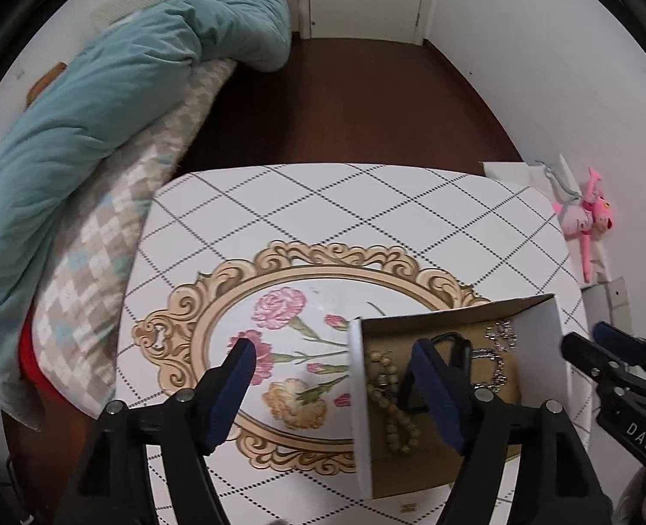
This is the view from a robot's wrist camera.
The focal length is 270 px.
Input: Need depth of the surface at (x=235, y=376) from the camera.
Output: From where the picture was taken, the surface at (x=235, y=376) is about 8.7 cm away.
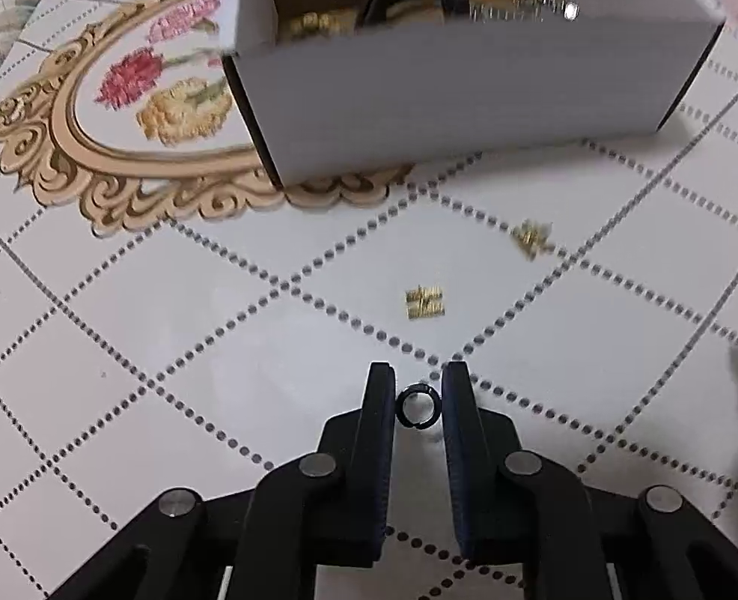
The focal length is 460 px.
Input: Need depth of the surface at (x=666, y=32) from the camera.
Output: From where the picture was taken, the surface at (x=666, y=32) is about 11.5 cm away.
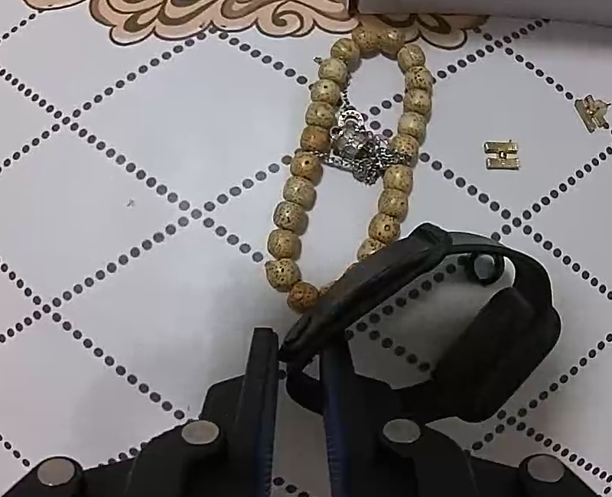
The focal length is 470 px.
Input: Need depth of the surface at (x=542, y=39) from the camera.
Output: From where the picture was taken, the surface at (x=542, y=39) is about 15.5 cm away.
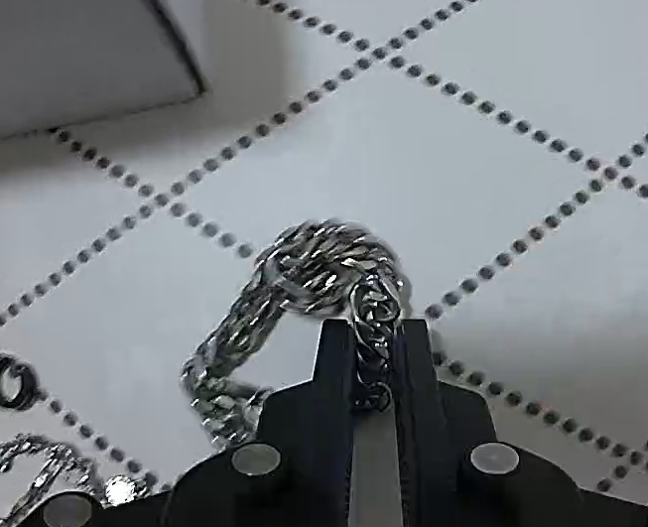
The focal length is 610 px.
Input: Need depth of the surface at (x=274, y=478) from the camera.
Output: From where the picture was taken, the surface at (x=274, y=478) is about 8.1 cm away.
